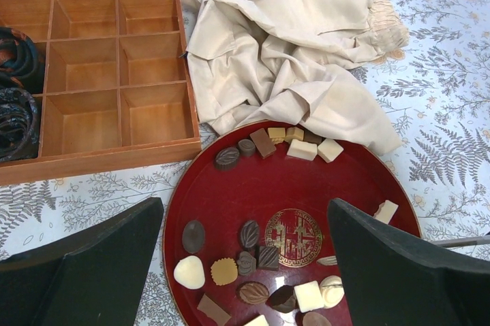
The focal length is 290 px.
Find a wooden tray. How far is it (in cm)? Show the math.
Location: (279, 189)
Endpoints: (173, 296), (368, 150)
Span in the image = sqrt((368 - 173)^2 + (296 - 150)^2) = 244 px
True span ≈ 29.3 cm
Distance from the camera = focal length * true span / span in the image = 290 * 29.3 / 244 = 34.8 cm
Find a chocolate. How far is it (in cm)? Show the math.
Location: (194, 234)
Endpoints: (193, 220), (193, 253)
Span in the image = 253 - 220 = 33 px
True span ≈ 3.5 cm
Distance from the camera = focal length * true span / span in the image = 290 * 3.5 / 33 = 30.8 cm
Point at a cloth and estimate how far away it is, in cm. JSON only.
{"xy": [4, 60], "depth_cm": 32.9}
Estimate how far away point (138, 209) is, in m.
0.122
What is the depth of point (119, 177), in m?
0.361
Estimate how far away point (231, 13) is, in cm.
38.1
